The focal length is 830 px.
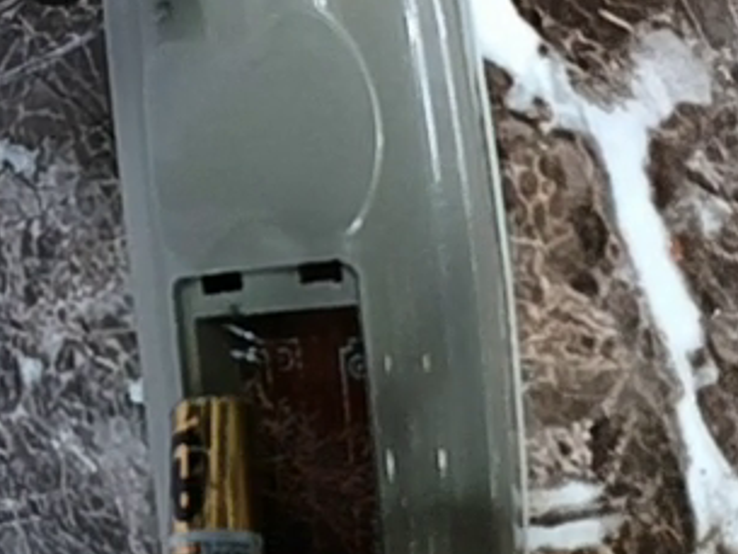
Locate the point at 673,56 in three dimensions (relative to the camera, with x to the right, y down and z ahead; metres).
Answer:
(0.039, -0.026, 0.097)

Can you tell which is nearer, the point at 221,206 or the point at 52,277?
the point at 221,206

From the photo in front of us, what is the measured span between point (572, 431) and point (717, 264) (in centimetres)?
2.7

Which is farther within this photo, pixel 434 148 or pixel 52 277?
pixel 52 277

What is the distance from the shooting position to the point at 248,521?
0.085 meters

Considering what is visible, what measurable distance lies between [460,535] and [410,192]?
3.9 cm

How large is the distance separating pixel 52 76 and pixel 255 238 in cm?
6.1

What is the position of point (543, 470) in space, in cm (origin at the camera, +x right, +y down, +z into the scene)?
(2.3, 2.5, 10.5)

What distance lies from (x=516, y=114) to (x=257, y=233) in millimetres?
37

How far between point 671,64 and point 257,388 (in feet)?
0.211

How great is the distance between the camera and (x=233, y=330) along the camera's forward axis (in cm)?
9.7

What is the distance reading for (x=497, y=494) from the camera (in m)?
0.093

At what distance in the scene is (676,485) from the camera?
9.9 centimetres

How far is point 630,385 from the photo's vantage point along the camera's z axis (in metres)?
0.101

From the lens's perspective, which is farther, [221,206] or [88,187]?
[88,187]

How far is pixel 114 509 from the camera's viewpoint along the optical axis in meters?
0.129

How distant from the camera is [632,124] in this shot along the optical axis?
0.325 feet

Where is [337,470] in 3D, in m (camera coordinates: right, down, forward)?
(-0.003, 0.023, 0.096)

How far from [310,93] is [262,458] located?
0.144 feet

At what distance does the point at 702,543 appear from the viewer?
9.8cm

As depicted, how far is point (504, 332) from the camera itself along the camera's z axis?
10.2 cm
